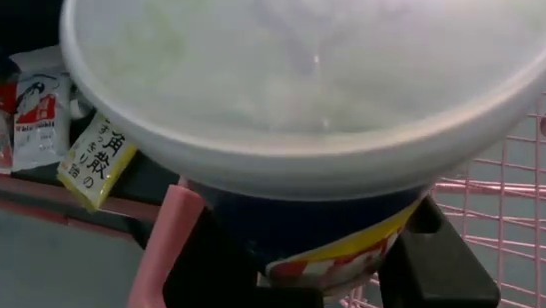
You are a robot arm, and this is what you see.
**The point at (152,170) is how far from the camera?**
approx. 46.6 centimeters

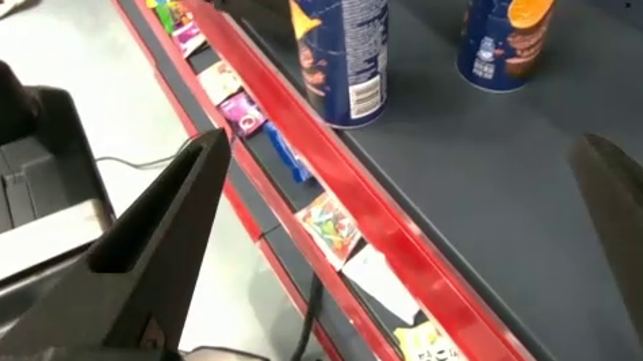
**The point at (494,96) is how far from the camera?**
approx. 32.2 centimeters

